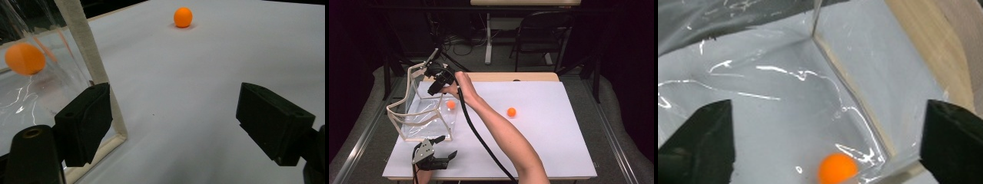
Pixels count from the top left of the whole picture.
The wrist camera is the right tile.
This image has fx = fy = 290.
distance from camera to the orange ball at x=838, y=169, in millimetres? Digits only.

306

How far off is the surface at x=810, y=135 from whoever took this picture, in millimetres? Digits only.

332

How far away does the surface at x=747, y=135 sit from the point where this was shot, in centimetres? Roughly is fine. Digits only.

32

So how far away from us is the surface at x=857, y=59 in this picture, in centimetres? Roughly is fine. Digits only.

38

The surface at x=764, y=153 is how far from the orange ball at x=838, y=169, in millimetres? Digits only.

82

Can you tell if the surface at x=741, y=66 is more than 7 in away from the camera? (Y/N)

Y.

